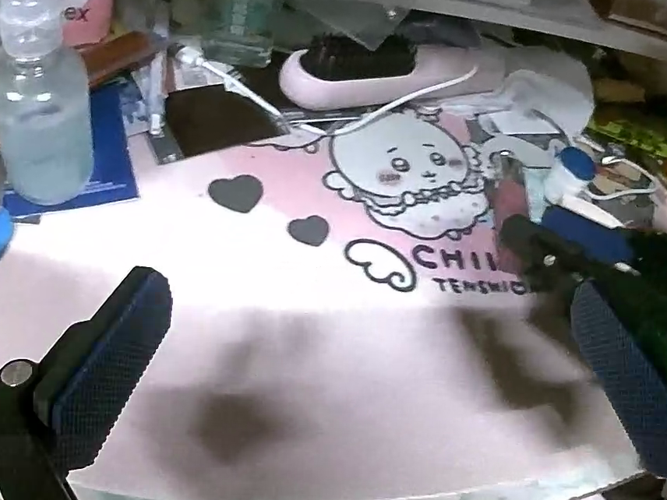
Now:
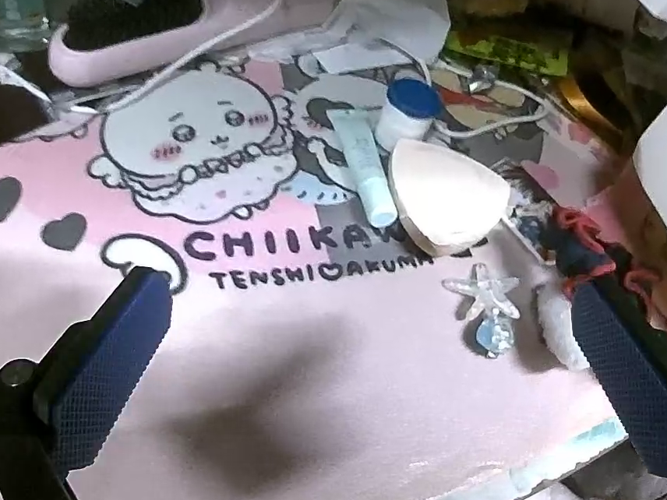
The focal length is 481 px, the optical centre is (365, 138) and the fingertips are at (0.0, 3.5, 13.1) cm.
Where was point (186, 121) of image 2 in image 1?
[401, 154]
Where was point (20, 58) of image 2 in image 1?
[239, 70]
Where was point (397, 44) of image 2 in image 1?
[549, 116]
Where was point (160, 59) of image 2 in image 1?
[380, 99]
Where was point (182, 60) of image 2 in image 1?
[395, 102]
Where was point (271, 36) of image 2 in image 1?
[458, 94]
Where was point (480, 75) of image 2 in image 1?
[611, 151]
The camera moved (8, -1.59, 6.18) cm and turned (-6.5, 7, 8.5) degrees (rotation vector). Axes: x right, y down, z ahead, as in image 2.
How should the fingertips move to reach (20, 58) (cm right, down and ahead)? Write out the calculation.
In image 1: (239, 70)
Lens distortion: too large to triangulate
Depth by eye ≈ 23.2 cm
Right of the camera ≈ -20.8 cm
Down from the camera ≈ -4.8 cm
From the fingertips = (right, down, depth) − fingertips = (-20.8, -4.8, 23.2) − (0.0, 3.5, 13.1) = (-20.8, -8.3, 10.1) cm
If I closed now, would that point be between the fingertips? no
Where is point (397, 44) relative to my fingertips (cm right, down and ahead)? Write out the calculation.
In image 1: (549, 116)
Lens distortion: too large to triangulate
Depth by eye ≈ 34.1 cm
Right of the camera = (x − centre x) × depth ÷ focal length = (397 − 365) × 34.1 ÷ 481 = 2.3 cm
Down from the camera = (y − centre y) × depth ÷ focal length = (44 − 138) × 34.1 ÷ 481 = -6.7 cm
From the fingertips = (right, down, depth) − fingertips = (2.3, -6.7, 34.1) − (0.0, 3.5, 13.1) = (2.3, -10.2, 21.0) cm
If I closed now, would that point be between the fingertips? no
